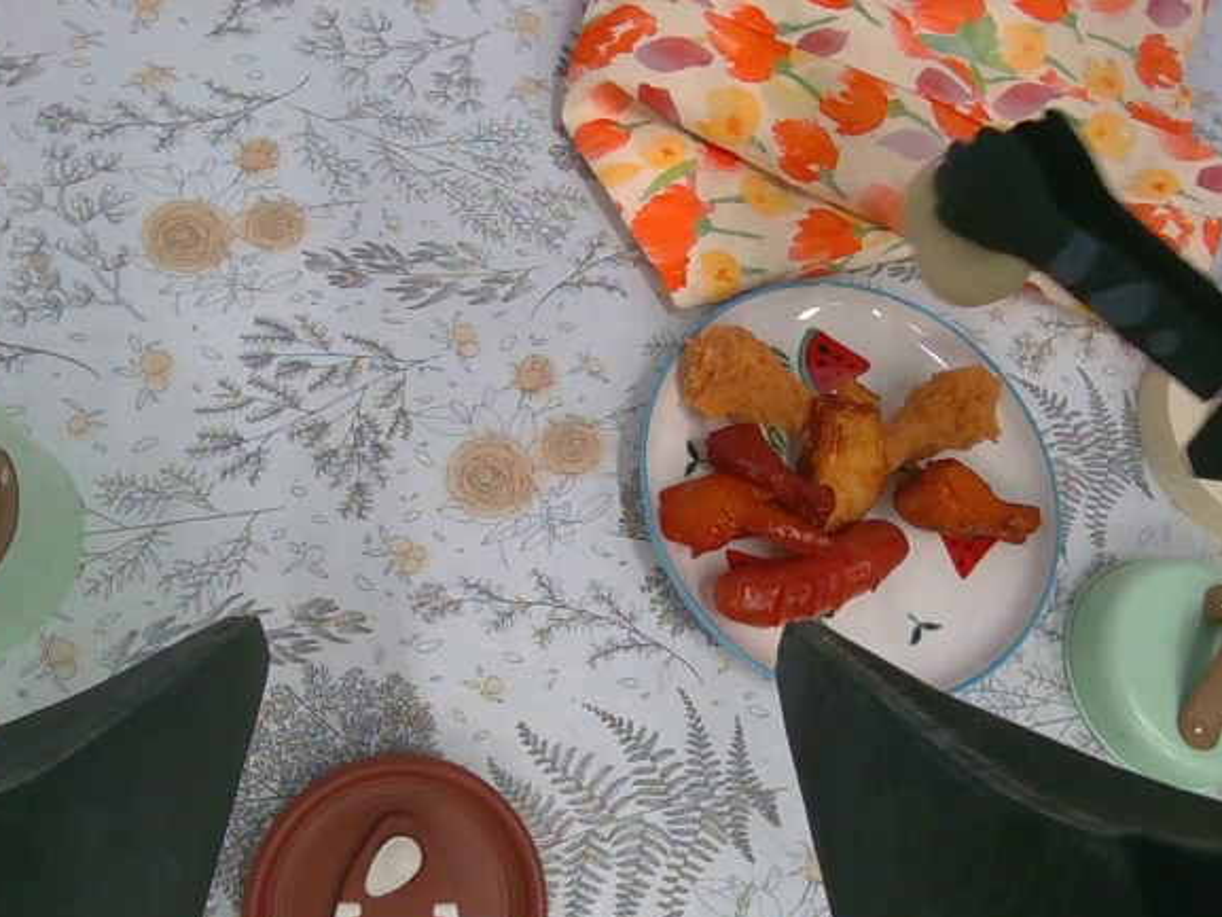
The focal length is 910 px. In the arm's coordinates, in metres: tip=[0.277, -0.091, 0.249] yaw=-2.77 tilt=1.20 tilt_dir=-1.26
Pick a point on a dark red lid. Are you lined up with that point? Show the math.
Dark red lid: pixel (403, 810)
Going straight down, the gripper lands at: (441, 745)
Error right in the picture ≈ -0.015 m
Error up in the picture ≈ -0.025 m
Picture right, in the arm's axes = (cos(yaw), sin(yaw)) = (cos(-2.77), sin(-2.77)) = (-0.932, -0.363)
Picture up, in the arm's axes = (-sin(yaw), cos(yaw)) = (0.363, -0.932)
Move = error right × picture right + error up × picture up = -0.015 × (-0.932, -0.363) + (-0.025) × (0.363, -0.932) = (0.005, 0.029) m
New position = tip + move = (0.277, -0.091) + (0.005, 0.029) = (0.282, -0.062) m
Distance to move = √(0.005² + 0.029²) = 0.029 m
Lined up (within 0.02 m)? 0.029 ≥ 0.02, so no
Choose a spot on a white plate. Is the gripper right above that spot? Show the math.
White plate: pixel (945, 623)
Going straight down, the gripper lands at: (441, 745)
Error right in the picture ≈ 0.229 m
Error up in the picture ≈ 0.056 m
Picture right, in the arm's axes = (cos(yaw), sin(yaw)) = (cos(-2.77), sin(-2.77)) = (-0.932, -0.363)
Picture up, in the arm's axes = (-sin(yaw), cos(yaw)) = (0.363, -0.932)
Move = error right × picture right + error up × picture up = 0.229 × (-0.932, -0.363) + 0.056 × (0.363, -0.932) = (-0.193, -0.135) m
New position = tip + move = (0.277, -0.091) + (-0.193, -0.135) = (0.084, -0.226) m
Distance to move = √((-0.193)² + (-0.135)²) = 0.236 m
Lined up (within 0.02 m)? 0.236 ≥ 0.02, so no
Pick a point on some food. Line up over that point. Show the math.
Food: pixel (740, 454)
Going straight down, the gripper lands at: (441, 745)
Error right in the picture ≈ 0.126 m
Error up in the picture ≈ 0.124 m
Picture right, in the arm's axes = (cos(yaw), sin(yaw)) = (cos(-2.77), sin(-2.77)) = (-0.932, -0.363)
Picture up, in the arm's axes = (-sin(yaw), cos(yaw)) = (0.363, -0.932)
Move = error right × picture right + error up × picture up = 0.126 × (-0.932, -0.363) + 0.124 × (0.363, -0.932) = (-0.072, -0.161) m
New position = tip + move = (0.277, -0.091) + (-0.072, -0.161) = (0.205, -0.252) m
Distance to move = √((-0.072)² + (-0.161)²) = 0.176 m
Lined up before the move (within 0.02 m)? 0.176 ≥ 0.02, so no
